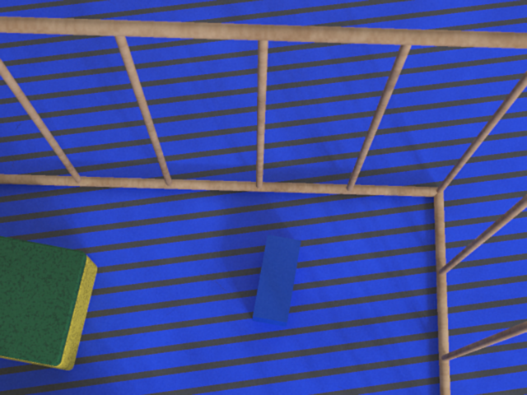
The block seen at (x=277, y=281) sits 17 inches from the camera.
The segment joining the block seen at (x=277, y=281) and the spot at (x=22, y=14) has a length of 9 inches.
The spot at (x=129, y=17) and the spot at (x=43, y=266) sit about 6 inches from each other.
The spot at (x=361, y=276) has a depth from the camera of 18 inches.
